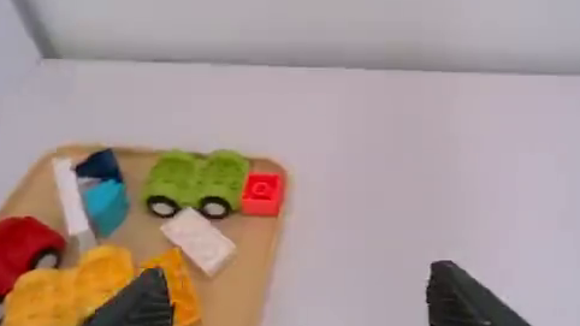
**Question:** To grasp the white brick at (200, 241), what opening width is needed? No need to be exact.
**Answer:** 3 centimetres

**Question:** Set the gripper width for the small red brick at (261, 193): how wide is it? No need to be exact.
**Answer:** 4 centimetres

